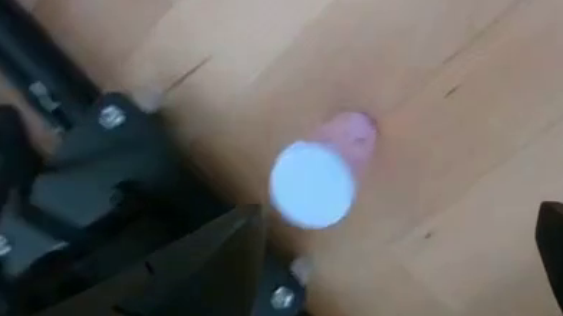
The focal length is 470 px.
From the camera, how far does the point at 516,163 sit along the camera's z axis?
17.8 centimetres

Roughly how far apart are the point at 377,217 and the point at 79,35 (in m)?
0.16

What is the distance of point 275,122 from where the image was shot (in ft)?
0.69

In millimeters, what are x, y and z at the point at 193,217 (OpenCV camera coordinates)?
(-38, 27, 217)

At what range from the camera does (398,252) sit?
0.21 m

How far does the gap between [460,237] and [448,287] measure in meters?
0.03

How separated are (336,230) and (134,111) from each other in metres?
0.10

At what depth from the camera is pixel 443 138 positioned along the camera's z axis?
7.34 inches

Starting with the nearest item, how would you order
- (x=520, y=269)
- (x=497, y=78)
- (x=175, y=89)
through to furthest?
(x=497, y=78)
(x=520, y=269)
(x=175, y=89)

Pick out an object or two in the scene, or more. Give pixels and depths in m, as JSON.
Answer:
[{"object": "pink medicine bottle", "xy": [315, 181], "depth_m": 0.143}]

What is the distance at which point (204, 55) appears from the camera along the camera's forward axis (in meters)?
0.21

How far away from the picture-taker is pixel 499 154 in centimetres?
18.0

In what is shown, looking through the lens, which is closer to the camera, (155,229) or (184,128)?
(155,229)

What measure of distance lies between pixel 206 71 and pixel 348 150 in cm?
9.2

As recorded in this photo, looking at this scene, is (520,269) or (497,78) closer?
(497,78)

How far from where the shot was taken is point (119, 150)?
0.702 ft

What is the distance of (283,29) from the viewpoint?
0.641ft

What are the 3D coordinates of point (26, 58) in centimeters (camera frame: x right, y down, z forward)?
(-11.3, -4.5, 22.6)
